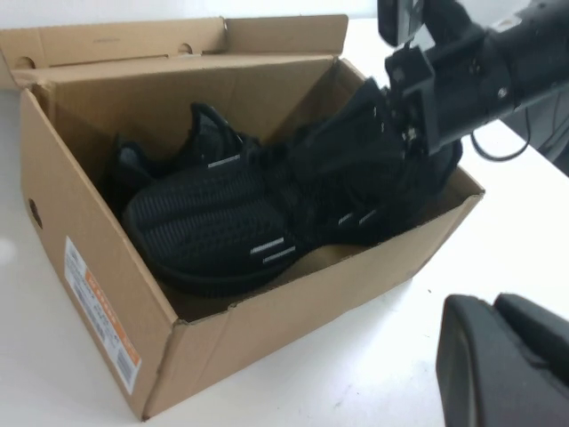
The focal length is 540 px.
Is the spot at column 90, row 250 further back in the scene than the spot at column 500, row 197?
=> no
Say how far the box seen at column 97, row 284 is from the spot at column 302, row 175. I need it in cm. Roughly is fine. If something is missing from the image, reply "n/a".
=> 15
